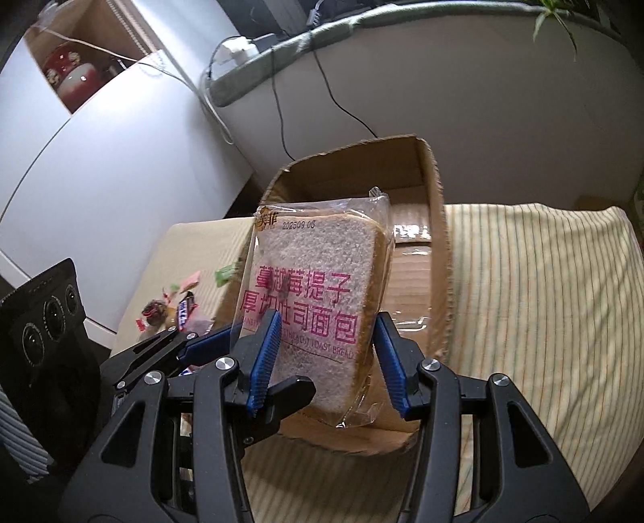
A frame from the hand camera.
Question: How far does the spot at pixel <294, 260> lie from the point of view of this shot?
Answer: 12.9 centimeters

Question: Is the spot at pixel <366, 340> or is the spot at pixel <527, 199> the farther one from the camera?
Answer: the spot at pixel <527, 199>

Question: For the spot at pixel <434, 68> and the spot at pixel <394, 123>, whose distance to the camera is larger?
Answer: the spot at pixel <394, 123>

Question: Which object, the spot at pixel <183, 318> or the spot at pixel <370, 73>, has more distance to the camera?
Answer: the spot at pixel <370, 73>

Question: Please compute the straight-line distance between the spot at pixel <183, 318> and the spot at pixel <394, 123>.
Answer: 51.6 centimeters

